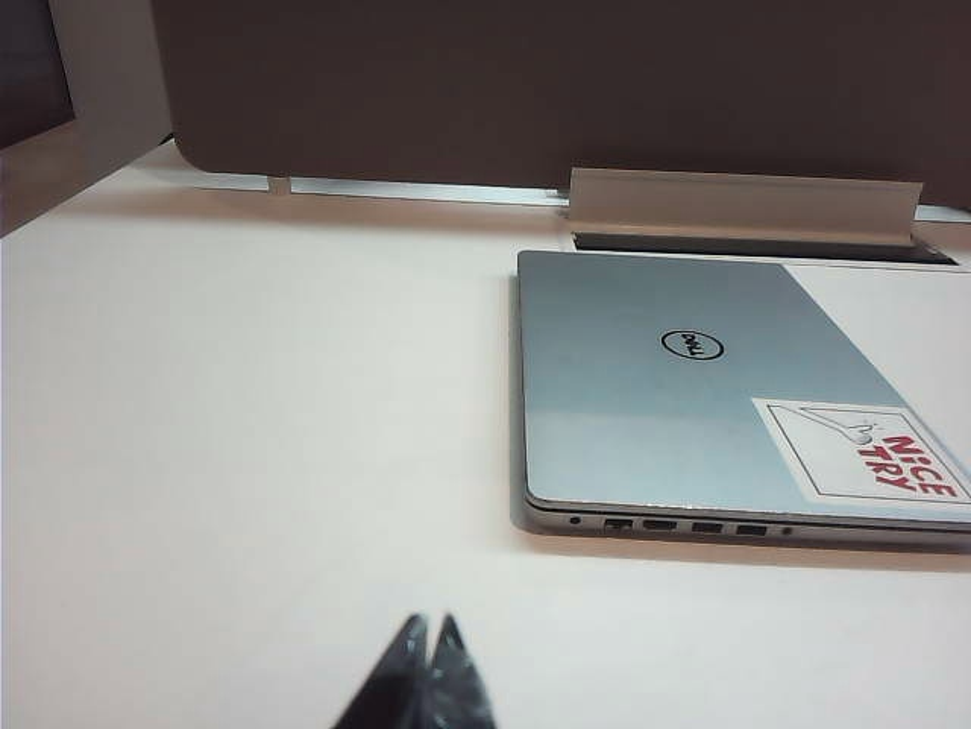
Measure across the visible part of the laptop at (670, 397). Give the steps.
True span ≈ 22.4 cm
Edge pixels: (524, 391), (909, 408)
Apparent span = √((909 - 524)² + (408 - 391)²) = 385 px
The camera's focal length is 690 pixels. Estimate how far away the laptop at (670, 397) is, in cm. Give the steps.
Distance = focal length × true span / apparent span = 690 × 22.4 / 385 = 40.1 cm
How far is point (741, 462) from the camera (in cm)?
34.6
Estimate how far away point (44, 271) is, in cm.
55.9
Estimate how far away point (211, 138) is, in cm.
73.2
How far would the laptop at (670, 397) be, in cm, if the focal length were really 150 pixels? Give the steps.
Distance = focal length × true span / apparent span = 150 × 22.4 / 385 = 8.7 cm
